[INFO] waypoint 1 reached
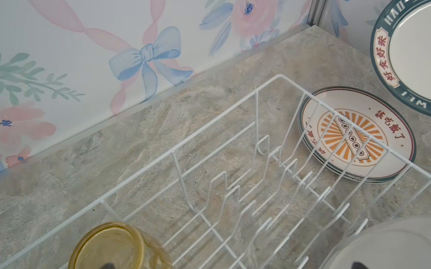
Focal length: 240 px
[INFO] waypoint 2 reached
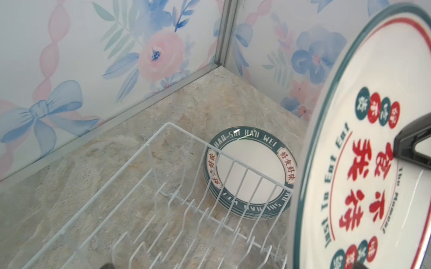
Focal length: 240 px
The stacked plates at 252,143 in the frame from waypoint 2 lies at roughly 21 in from the camera.
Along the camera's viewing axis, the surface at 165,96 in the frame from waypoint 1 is 20 in out.
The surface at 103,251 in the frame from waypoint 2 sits 14 in from the camera.
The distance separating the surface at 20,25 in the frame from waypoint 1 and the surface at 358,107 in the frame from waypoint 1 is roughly 22 in.
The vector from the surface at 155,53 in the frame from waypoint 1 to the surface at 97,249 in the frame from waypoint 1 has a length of 14 in.
